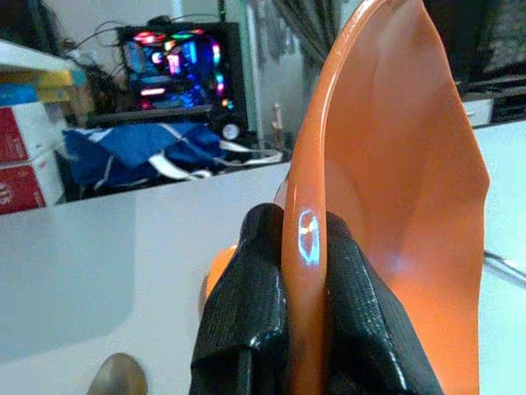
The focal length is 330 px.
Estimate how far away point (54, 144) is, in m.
0.769
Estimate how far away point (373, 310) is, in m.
0.058
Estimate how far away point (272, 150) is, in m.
0.930
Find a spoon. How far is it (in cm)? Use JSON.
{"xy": [116, 380], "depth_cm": 26.3}
